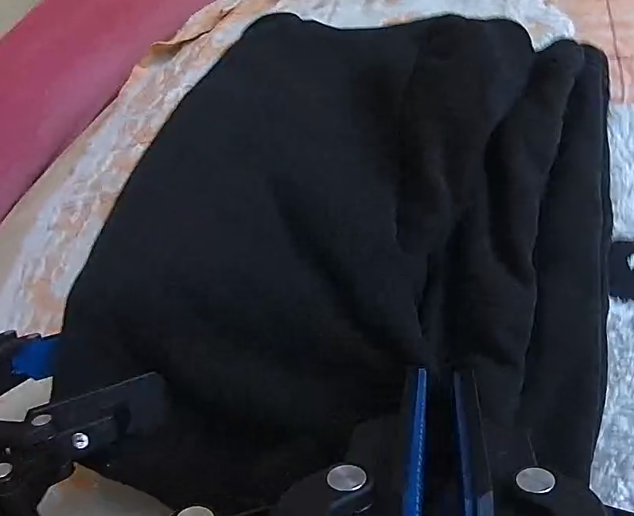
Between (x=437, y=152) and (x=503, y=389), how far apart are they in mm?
73

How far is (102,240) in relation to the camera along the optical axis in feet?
0.657

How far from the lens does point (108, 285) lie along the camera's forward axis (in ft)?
0.586

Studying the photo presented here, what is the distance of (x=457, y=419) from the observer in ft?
0.320

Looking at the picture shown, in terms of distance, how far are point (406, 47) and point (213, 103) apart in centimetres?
9.0

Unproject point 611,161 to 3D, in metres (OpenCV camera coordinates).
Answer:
(0.118, -0.041, 0.170)

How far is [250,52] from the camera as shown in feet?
0.769

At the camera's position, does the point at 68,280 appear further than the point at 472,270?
Yes

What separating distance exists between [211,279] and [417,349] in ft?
0.226

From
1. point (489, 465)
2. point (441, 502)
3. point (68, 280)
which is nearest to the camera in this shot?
point (489, 465)

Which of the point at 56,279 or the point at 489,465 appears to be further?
the point at 56,279

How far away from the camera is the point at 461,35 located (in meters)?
0.159

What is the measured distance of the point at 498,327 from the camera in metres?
0.121

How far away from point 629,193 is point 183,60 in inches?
19.83

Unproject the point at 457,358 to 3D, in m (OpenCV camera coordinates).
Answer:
(0.036, 0.027, 0.123)

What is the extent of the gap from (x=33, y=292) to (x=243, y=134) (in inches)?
12.41

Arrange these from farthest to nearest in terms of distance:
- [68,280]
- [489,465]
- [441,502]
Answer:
[68,280] > [441,502] > [489,465]

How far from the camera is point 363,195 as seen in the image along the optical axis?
14.5 cm

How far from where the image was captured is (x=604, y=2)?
23.4 cm

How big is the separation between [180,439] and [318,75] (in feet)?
0.486

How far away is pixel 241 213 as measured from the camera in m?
0.162

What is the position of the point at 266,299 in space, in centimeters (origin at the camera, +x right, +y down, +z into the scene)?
(-1.5, 1.2, 14.1)

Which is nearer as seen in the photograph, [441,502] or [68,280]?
[441,502]
